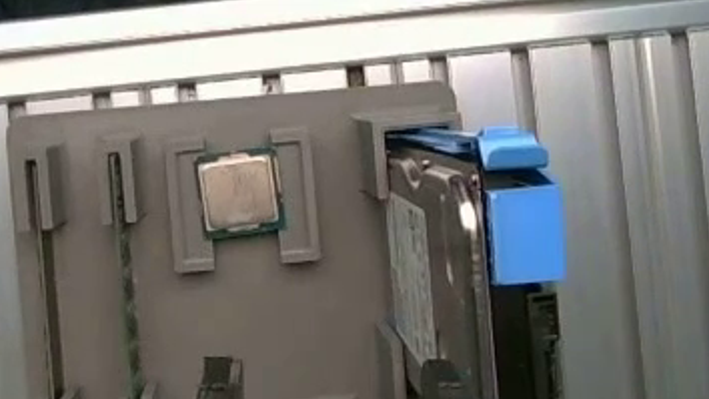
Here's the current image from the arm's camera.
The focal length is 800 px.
The breadth of the small chip is about 3.5 centimeters.
Along the camera's viewing axis, the small chip is 35.1 centimeters out.
